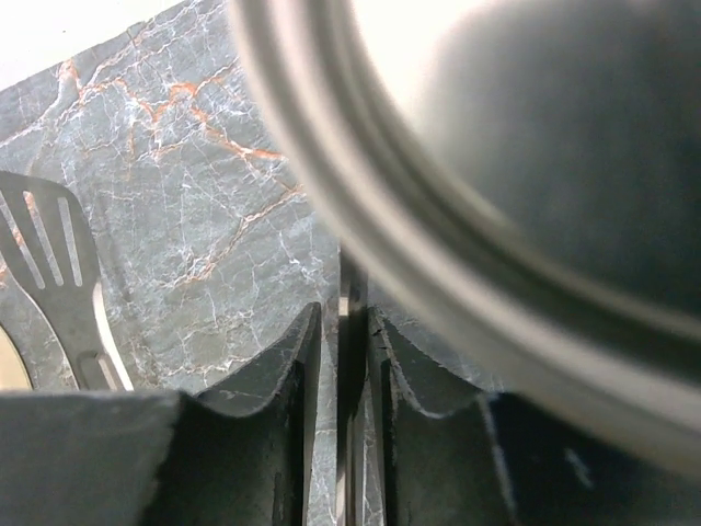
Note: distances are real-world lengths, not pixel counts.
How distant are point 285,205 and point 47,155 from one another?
5.41 inches

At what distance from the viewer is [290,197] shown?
0.554 feet

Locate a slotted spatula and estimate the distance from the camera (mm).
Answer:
(60,274), 202 mm

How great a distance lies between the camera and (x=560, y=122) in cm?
12.9

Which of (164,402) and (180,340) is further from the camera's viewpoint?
(180,340)

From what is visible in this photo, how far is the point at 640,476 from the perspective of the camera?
1.20 inches

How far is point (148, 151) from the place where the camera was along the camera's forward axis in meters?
0.193

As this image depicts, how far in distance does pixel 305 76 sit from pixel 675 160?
12.9 cm

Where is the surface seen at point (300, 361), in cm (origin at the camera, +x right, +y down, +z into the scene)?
(-1.1, 2.2, 9.6)

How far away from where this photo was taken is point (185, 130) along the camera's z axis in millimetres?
187

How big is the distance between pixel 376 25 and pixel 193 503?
16.8 centimetres

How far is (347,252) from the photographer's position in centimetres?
15.9

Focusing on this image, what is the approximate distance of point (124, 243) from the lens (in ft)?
0.636

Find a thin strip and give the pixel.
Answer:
(351, 362)

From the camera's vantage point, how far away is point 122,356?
18.9 cm

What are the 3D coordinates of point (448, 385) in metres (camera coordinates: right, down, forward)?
(0.019, 0.023, 0.080)

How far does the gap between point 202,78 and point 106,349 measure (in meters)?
0.128

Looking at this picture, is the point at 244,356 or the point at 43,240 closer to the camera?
the point at 244,356

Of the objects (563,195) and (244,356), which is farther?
(244,356)
